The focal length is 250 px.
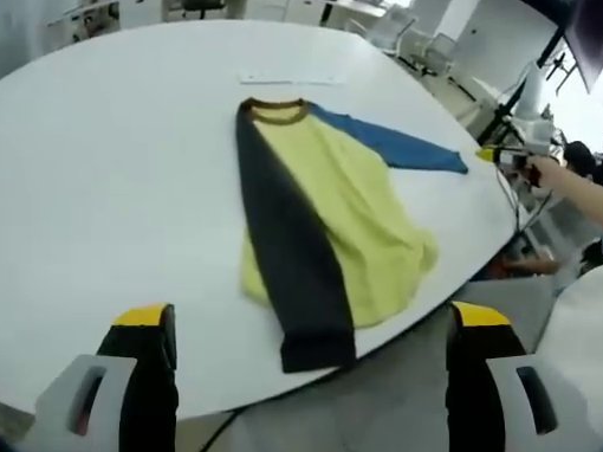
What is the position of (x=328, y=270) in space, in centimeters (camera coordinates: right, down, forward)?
(3.3, 5.6, 31.0)

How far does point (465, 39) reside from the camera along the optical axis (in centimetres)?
302.7

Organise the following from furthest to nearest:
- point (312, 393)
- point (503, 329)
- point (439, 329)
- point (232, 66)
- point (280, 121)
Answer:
point (232, 66)
point (280, 121)
point (439, 329)
point (312, 393)
point (503, 329)

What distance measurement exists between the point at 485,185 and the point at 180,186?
0.726 metres

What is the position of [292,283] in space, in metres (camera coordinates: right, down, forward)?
(-0.010, 0.067, 0.286)

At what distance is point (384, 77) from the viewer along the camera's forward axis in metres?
0.745

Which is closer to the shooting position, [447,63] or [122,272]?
[122,272]

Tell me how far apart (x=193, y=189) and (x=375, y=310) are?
0.296m

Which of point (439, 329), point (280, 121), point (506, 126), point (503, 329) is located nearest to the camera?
point (503, 329)

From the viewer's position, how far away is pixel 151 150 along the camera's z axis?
0.344 metres

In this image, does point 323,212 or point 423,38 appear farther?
point 423,38

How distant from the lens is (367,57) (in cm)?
82.4

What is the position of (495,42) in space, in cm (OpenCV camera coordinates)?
(352.5, -320.3, 251.6)

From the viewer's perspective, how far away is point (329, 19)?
9.194 feet

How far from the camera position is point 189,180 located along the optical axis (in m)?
0.336

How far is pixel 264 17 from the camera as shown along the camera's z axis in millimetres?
1711

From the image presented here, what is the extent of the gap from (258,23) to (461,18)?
421.8 centimetres

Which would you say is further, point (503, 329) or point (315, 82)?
point (315, 82)

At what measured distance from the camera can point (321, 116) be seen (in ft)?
1.603

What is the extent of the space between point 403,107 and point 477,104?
1.963 m

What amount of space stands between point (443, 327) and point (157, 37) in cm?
110.7

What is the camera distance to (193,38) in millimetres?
600

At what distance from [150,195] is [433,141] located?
2.162 feet
